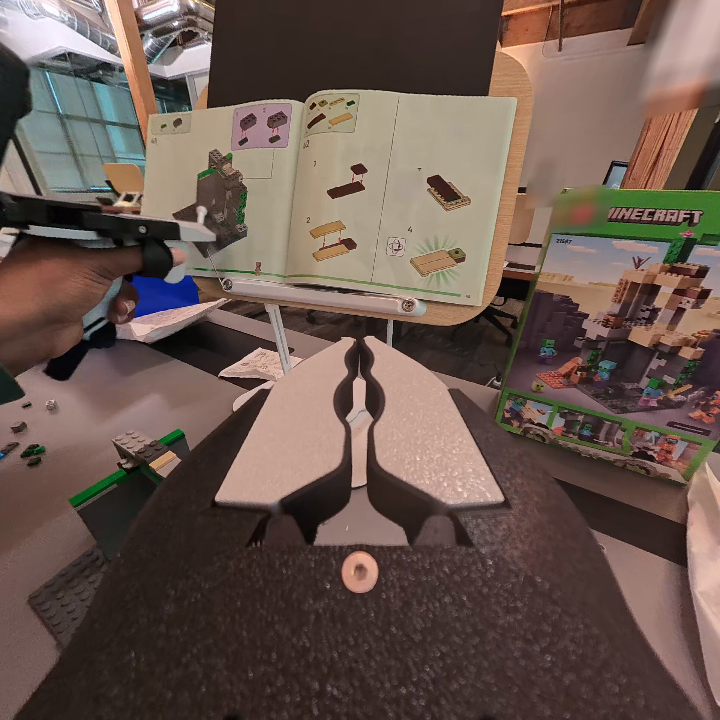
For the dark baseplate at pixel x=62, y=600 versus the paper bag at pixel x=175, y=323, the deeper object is the paper bag.
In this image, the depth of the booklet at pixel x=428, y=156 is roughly 10.6in.
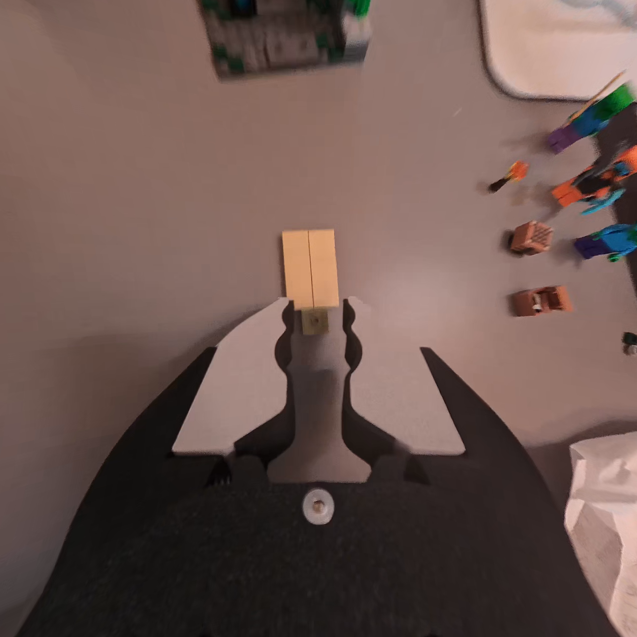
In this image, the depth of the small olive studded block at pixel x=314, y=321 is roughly 6.4in.
